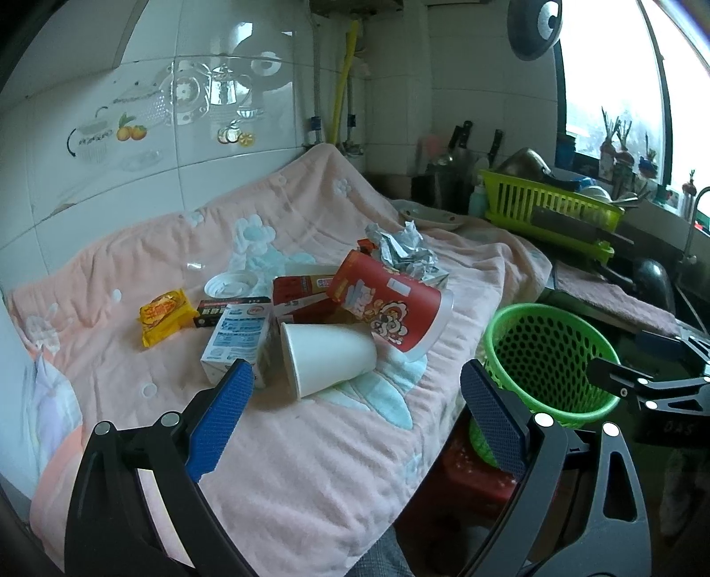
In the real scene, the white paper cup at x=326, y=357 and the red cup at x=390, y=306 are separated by 8 cm, point to point.
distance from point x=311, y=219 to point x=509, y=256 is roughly 46 cm
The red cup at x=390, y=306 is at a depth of 26 cm.
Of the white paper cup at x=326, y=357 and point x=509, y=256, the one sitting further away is point x=509, y=256.
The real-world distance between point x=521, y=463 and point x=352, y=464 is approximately 17 cm.
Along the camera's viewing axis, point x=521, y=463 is 6 cm out.
